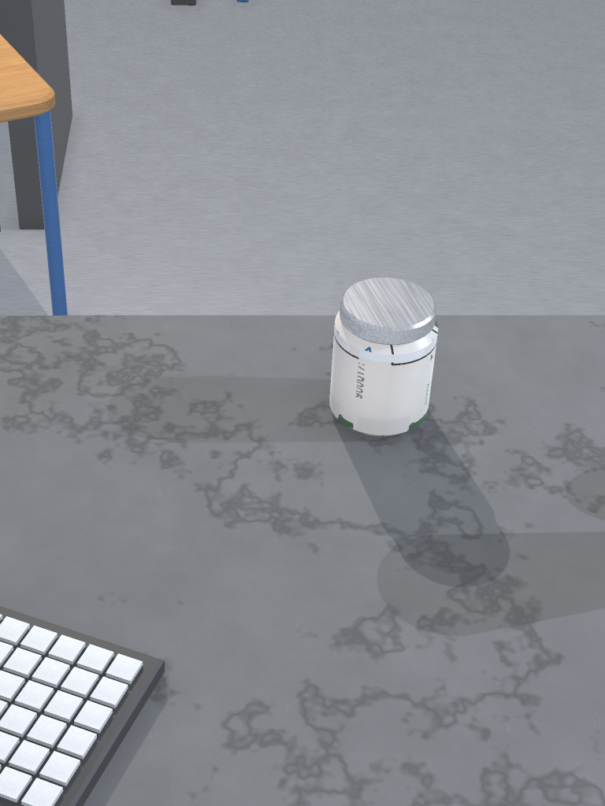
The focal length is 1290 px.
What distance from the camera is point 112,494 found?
2.950 ft

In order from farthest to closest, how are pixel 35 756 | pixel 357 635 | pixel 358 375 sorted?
pixel 358 375
pixel 357 635
pixel 35 756

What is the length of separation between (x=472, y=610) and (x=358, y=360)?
0.202 metres

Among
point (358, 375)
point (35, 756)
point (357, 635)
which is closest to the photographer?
point (35, 756)

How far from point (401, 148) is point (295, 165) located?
0.274m

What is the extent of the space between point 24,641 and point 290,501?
0.219 metres

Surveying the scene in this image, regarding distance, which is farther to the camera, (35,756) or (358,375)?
(358,375)

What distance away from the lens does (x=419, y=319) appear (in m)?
0.911

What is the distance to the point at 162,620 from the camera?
0.808m

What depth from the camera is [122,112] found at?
3.154m

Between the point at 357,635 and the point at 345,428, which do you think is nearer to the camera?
the point at 357,635

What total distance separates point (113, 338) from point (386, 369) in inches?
9.95

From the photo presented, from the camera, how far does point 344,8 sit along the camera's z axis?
12.357 feet

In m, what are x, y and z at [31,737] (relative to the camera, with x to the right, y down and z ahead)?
(-0.151, 0.186, 0.713)

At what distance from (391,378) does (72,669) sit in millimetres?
314

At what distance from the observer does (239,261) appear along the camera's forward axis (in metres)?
2.623

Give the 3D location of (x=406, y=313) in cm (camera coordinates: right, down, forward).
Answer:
(7.4, -6.4, 91.6)

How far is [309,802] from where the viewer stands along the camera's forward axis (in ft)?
2.319

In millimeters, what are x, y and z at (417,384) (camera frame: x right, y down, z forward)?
(84, -13, 936)

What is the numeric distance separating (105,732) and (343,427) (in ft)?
1.085

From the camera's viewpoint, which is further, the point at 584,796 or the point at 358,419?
the point at 358,419

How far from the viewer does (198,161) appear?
116.65 inches

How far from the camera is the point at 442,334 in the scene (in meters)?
1.073
